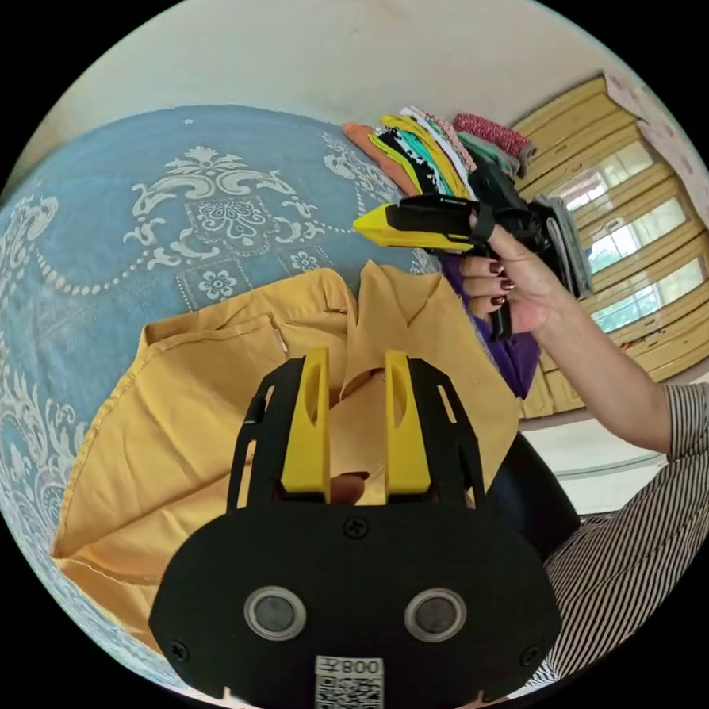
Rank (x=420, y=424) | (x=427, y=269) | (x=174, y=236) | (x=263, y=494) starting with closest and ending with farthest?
1. (x=263, y=494)
2. (x=420, y=424)
3. (x=174, y=236)
4. (x=427, y=269)

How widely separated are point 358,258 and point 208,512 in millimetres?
347

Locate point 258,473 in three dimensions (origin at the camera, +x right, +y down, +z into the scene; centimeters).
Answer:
(-3.1, 3.8, 6.3)

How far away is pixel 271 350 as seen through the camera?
0.20 meters

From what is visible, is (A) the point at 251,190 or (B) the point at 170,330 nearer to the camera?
(B) the point at 170,330

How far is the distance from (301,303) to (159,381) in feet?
0.49

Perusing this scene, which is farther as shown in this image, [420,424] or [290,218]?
[290,218]

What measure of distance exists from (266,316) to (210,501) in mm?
165

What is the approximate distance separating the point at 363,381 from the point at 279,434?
0.13 m

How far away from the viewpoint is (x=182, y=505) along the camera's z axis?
4.34 inches

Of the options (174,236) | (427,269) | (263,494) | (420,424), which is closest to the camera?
(263,494)

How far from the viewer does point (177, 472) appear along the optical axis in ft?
0.39

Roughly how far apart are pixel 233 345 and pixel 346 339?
11.3cm

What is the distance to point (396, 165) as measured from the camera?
481 mm

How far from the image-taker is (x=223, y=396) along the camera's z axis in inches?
5.70

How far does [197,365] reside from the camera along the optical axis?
0.461 ft

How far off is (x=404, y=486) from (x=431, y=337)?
0.27 m

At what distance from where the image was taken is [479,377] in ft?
1.07

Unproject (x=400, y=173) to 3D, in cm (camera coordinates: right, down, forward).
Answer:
(12.3, -49.7, 48.9)

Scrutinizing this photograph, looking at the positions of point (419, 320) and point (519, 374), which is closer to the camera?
point (419, 320)

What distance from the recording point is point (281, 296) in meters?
0.21

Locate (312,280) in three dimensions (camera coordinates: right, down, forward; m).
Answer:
(-0.044, -0.077, 0.225)

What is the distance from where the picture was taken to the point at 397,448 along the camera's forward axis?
0.07 meters
